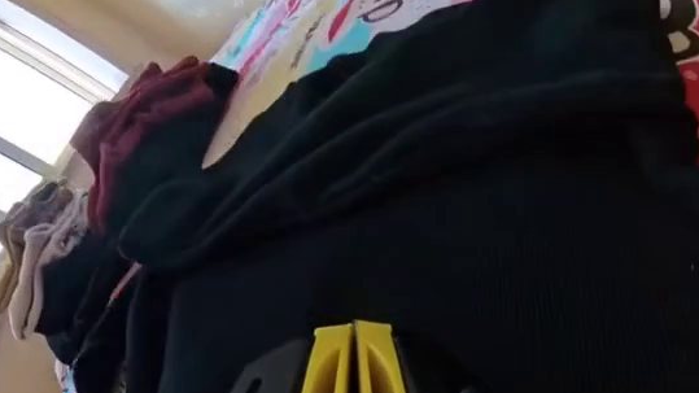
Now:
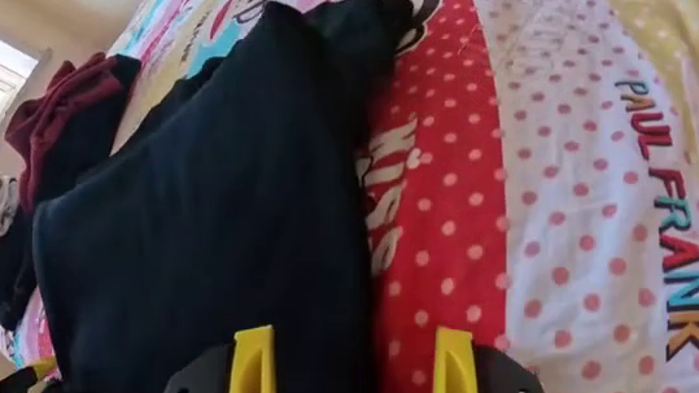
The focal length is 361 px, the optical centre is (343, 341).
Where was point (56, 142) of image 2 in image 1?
[131, 153]
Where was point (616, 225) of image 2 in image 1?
out of view
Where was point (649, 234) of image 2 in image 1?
out of view
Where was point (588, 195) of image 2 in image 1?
out of view
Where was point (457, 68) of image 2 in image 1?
out of view
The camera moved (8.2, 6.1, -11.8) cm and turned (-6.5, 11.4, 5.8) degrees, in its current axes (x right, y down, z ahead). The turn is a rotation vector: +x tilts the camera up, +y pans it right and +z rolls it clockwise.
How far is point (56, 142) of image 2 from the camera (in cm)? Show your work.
In image 1: (131, 153)
Lens distortion: too large to triangulate
Depth by eye ≈ 43.7 cm
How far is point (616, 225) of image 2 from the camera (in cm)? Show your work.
In image 1: out of view, so can't triangulate
Depth by eye ≈ 12.8 cm
